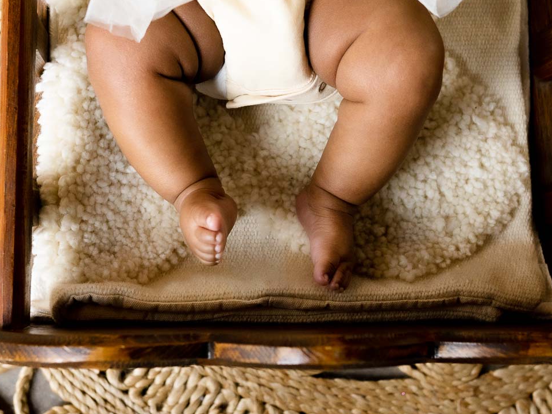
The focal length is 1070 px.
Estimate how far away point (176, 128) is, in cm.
65.4
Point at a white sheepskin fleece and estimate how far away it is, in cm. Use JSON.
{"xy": [269, 182], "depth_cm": 72.8}
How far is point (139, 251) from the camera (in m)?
0.696
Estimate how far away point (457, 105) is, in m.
0.742
